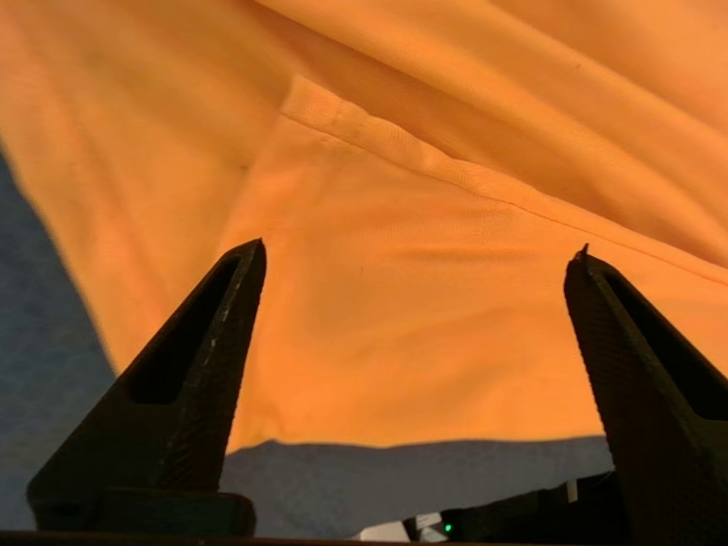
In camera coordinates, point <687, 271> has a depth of 20.6cm.
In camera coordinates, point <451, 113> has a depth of 16.8cm.
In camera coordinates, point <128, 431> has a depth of 7.1cm.
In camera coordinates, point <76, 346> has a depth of 16.7cm.
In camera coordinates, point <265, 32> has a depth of 15.2cm.
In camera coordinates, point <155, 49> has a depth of 14.8cm.
